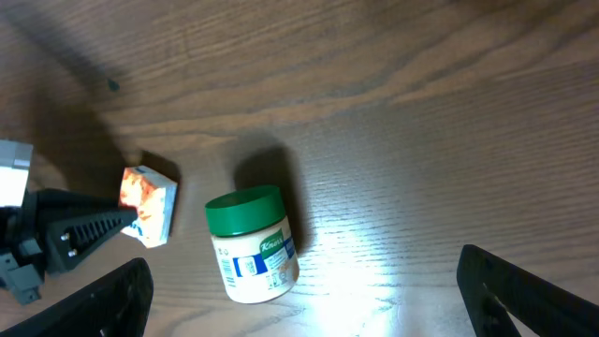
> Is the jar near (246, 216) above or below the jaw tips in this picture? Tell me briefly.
The jar near (246, 216) appears above the jaw tips in the picture.
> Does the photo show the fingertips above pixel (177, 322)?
Yes.
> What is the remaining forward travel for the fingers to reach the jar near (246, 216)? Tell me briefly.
Something like 12.2 centimetres.
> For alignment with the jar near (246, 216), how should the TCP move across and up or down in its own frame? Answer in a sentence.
It's 3.9 centimetres left and 5.9 centimetres down.
